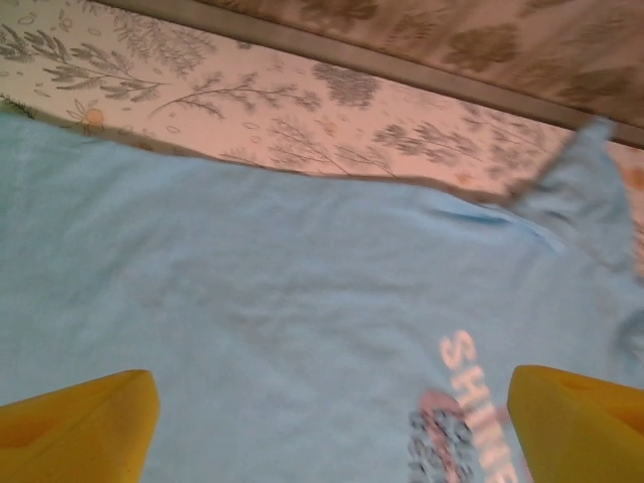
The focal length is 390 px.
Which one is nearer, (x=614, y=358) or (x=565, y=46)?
(x=565, y=46)

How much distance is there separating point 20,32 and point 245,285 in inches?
8.75

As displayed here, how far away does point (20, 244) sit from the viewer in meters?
0.242

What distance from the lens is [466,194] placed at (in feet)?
1.159

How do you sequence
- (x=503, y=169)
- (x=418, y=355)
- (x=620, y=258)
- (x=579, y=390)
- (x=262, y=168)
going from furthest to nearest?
(x=620, y=258) > (x=503, y=169) > (x=418, y=355) > (x=262, y=168) > (x=579, y=390)

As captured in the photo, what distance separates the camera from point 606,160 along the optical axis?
16.21 inches

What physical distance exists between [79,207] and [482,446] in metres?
0.360

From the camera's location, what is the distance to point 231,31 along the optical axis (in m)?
0.305

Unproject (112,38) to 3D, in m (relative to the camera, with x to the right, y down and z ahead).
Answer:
(-0.150, -0.143, 0.273)

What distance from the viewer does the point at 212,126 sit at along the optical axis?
288 millimetres

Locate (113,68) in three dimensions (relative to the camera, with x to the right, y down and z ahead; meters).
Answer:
(-0.148, -0.121, 0.271)

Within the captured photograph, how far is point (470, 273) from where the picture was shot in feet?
1.131

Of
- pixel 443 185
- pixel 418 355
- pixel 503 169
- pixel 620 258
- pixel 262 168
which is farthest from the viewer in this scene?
pixel 620 258

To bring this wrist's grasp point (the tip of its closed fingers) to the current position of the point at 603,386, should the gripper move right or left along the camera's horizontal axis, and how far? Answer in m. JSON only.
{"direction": "right", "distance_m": 0.053}

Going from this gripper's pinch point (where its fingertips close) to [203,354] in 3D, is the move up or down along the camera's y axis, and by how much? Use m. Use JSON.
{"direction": "down", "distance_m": 0.043}

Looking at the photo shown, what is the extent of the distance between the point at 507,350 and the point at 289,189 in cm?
24.0

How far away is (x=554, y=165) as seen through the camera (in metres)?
0.390

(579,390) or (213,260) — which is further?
(213,260)

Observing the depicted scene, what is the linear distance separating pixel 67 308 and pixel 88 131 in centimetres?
11.8

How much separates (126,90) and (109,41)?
0.036 meters

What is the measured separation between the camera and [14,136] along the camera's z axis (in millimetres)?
248

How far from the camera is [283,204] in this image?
0.298 meters

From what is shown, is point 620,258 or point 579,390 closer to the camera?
point 579,390

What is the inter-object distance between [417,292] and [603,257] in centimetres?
22.3

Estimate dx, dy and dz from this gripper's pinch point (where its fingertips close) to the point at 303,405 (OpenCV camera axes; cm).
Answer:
(-1.8, 8.5, 19.3)

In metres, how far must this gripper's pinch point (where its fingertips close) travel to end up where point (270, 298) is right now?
0.198

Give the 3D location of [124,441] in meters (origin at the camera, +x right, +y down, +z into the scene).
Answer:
(-0.041, 0.041, 0.080)
